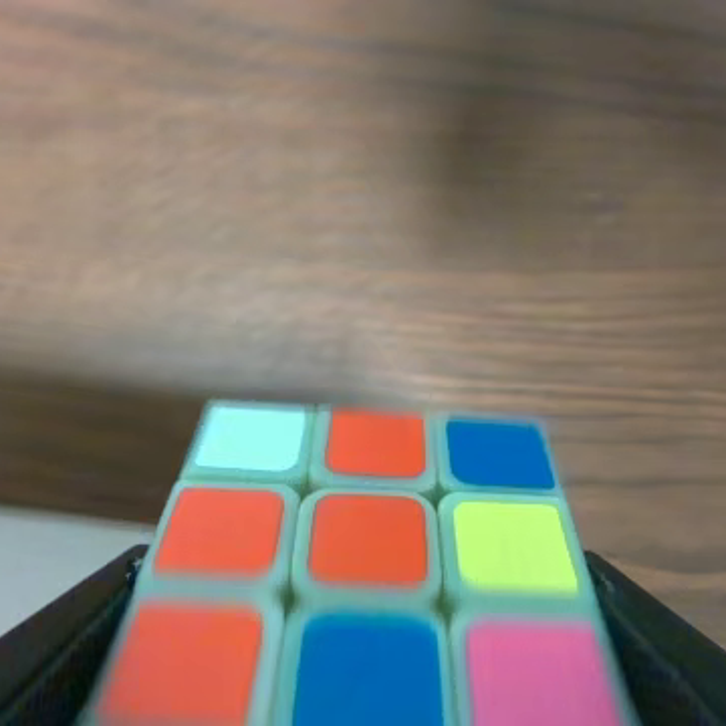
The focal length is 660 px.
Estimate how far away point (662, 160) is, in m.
0.244
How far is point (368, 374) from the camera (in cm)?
25.8
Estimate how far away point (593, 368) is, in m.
0.256
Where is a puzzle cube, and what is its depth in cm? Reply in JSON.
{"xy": [368, 557], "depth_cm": 7.8}
